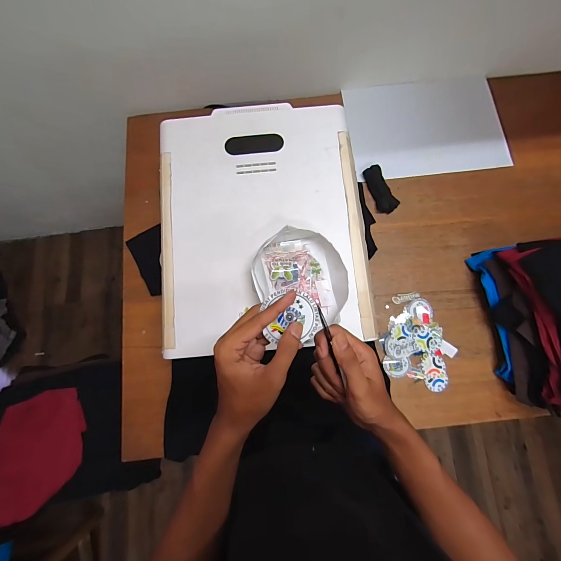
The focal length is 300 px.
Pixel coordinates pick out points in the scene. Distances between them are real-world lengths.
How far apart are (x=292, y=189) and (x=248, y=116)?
193 mm

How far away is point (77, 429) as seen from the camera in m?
0.856

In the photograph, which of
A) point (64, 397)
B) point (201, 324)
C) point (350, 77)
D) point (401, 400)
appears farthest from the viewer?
point (350, 77)

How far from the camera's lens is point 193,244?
0.589m

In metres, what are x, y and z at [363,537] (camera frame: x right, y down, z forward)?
(0.100, 0.309, 0.359)

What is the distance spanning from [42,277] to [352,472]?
1.839 metres

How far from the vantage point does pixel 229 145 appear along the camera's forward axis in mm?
629

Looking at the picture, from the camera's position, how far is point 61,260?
5.266 ft

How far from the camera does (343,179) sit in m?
0.607

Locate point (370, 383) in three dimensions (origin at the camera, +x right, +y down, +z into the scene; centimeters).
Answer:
(9.8, 11.2, 32.5)

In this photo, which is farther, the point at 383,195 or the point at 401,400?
the point at 383,195

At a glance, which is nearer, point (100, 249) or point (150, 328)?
point (150, 328)

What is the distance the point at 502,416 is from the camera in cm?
65.9

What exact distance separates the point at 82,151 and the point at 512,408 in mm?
1876

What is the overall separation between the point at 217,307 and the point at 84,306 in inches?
52.53

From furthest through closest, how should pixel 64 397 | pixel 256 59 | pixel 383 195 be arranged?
pixel 256 59, pixel 64 397, pixel 383 195

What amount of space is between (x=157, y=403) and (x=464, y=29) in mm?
1244

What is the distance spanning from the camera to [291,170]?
61.6 centimetres

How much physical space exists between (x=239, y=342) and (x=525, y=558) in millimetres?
1848

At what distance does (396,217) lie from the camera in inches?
30.35

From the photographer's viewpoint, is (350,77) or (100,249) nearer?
(350,77)

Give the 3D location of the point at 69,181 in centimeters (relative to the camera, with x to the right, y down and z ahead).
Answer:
(-102.6, -48.3, 145.3)

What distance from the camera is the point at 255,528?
1.335 ft
